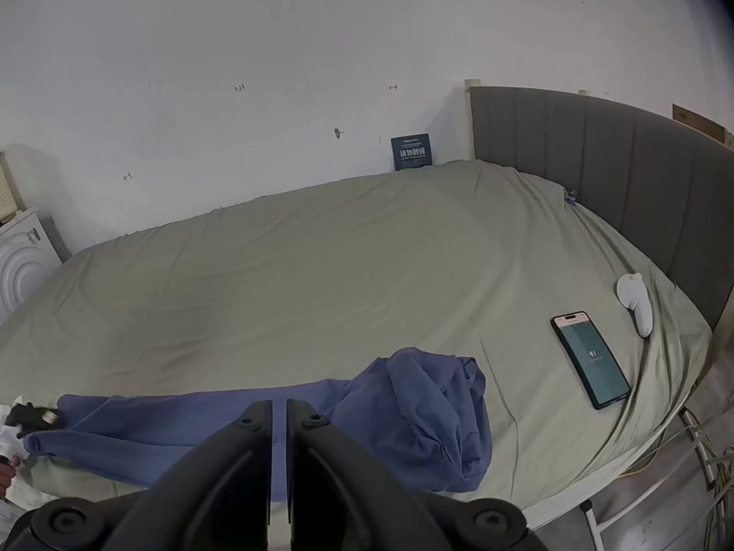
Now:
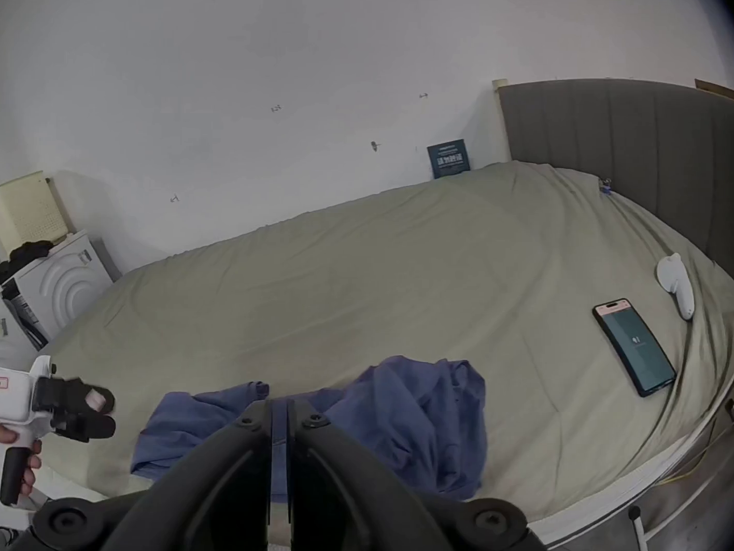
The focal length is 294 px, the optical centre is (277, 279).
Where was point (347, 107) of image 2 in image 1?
[313, 92]
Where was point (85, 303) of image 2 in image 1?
[34, 285]
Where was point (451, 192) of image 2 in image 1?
[413, 187]
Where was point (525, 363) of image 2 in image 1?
[484, 371]
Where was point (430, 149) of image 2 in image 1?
[394, 140]
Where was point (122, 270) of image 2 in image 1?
[71, 249]
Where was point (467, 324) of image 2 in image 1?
[427, 327]
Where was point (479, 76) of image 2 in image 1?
[451, 74]
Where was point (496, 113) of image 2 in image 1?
[465, 112]
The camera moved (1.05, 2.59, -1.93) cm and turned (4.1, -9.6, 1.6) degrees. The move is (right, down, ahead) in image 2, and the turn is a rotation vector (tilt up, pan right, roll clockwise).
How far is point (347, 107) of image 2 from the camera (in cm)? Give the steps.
Same point in image 1: (313, 92)
Lens distortion: too large to triangulate
Depth by eye ≈ 105.6 cm
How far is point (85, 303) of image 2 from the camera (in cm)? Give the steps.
Same point in image 1: (34, 285)
Lens distortion: too large to triangulate
Depth by eye ≈ 136.0 cm
